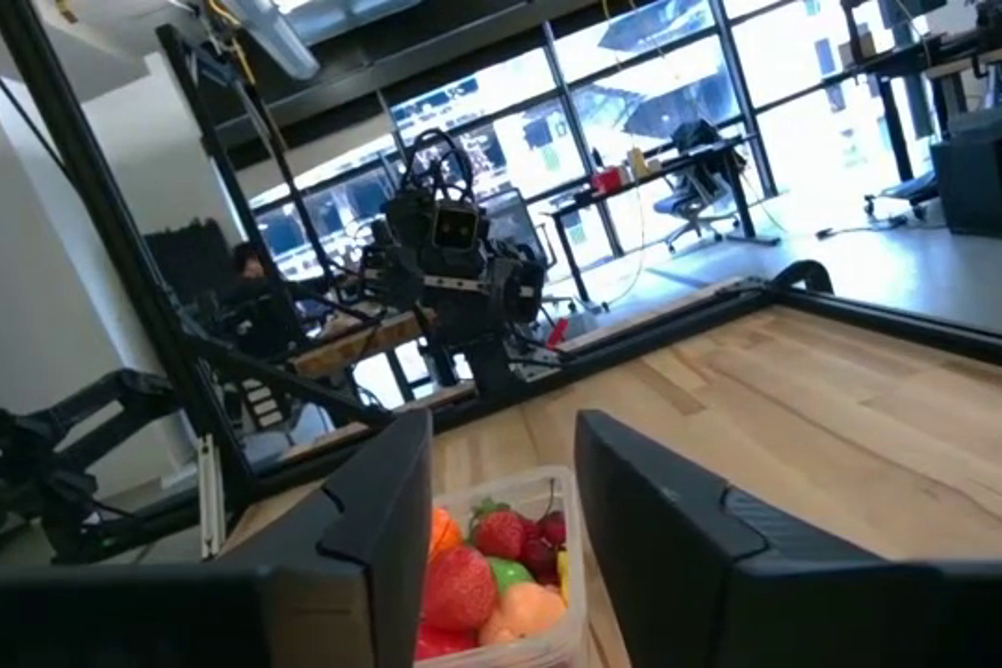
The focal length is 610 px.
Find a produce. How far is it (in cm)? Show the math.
Pixel: (461, 583)
Edges: (461, 546), (461, 629)
Size in the image = 629 - 546 = 83 px
Real size ≈ 4.4 cm
Depth = focal length · real size / size in the image = 610 · 4.4 / 83 = 32.3 cm
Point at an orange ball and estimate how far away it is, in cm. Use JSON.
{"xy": [446, 529], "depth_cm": 39.8}
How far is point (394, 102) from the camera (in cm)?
442.0
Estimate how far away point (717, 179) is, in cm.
413.8
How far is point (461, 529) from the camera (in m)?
0.42
